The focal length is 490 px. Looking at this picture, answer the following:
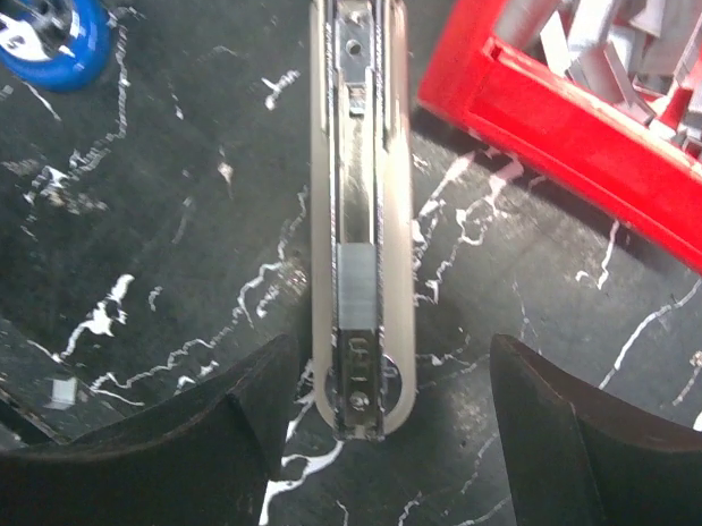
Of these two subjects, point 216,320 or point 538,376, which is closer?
point 538,376

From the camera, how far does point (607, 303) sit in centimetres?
17.2

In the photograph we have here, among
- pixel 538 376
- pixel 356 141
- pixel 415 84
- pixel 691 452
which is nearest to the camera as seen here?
pixel 691 452

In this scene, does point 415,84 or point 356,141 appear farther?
point 415,84

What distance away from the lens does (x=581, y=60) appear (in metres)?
0.150

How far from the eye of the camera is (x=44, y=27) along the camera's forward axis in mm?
167

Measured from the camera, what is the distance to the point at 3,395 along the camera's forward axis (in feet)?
0.667

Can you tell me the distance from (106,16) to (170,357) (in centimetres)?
12.1

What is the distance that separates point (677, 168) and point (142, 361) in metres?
0.189

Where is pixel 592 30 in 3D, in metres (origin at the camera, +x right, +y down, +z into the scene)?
(0.078, -0.075, 0.151)

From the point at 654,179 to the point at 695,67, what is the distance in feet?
0.201

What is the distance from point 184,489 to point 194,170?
4.93 inches

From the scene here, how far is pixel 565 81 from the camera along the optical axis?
0.124 meters

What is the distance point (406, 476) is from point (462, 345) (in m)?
0.056

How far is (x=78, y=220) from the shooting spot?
18.7cm

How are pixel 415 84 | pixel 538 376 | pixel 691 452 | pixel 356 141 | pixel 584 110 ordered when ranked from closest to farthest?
pixel 691 452 → pixel 538 376 → pixel 584 110 → pixel 356 141 → pixel 415 84

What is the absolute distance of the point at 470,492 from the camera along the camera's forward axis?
0.186 meters

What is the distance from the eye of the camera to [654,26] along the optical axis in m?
0.152

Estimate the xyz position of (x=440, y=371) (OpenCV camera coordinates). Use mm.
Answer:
(34, 40, 181)

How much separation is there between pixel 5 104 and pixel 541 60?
184 mm

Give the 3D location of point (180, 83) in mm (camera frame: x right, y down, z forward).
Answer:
(-58, -62, 177)

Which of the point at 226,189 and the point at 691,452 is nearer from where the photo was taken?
the point at 691,452

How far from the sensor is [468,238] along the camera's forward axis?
0.174 meters
